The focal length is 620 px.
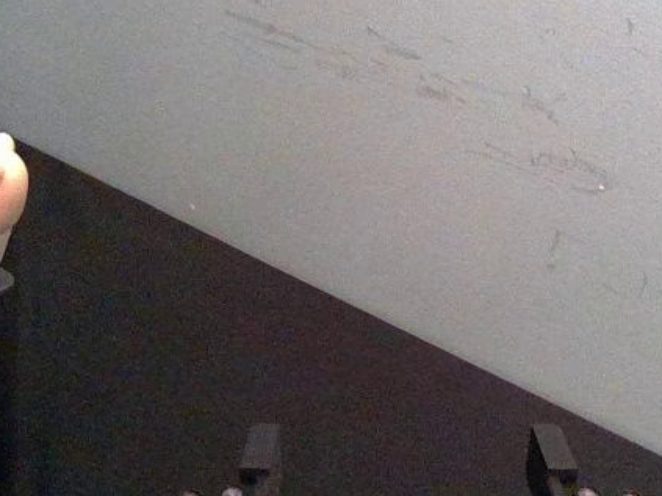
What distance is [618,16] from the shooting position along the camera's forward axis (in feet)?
1.10

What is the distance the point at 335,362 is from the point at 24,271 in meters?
0.19

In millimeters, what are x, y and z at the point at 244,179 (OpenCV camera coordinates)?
(-62, -50, 457)

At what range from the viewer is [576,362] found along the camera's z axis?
41.4cm

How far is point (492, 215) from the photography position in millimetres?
401

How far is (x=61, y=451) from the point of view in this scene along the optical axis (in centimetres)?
29.4

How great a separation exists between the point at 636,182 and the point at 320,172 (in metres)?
0.21

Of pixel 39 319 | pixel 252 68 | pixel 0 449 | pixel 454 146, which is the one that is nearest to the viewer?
pixel 0 449

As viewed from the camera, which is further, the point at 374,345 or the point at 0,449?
the point at 374,345

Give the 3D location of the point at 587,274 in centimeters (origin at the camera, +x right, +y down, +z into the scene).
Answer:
(16.8, 1.7, 39.1)

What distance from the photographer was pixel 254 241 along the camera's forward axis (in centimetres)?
47.2

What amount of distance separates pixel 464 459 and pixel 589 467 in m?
0.09

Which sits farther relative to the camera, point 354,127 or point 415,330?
point 415,330

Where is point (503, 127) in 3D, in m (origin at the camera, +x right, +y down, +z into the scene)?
(0.108, -0.076, 0.380)

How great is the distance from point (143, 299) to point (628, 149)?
30.9 centimetres

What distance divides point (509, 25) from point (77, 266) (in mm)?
302

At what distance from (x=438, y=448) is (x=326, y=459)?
0.07 meters

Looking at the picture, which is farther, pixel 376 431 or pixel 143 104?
pixel 143 104

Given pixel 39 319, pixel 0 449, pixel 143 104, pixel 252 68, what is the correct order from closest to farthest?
pixel 0 449 → pixel 39 319 → pixel 252 68 → pixel 143 104

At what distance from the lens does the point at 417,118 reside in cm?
39.7

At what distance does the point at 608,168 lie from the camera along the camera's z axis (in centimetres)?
36.6

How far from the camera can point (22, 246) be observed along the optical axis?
39.3 cm

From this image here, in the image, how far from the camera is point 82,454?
0.969ft
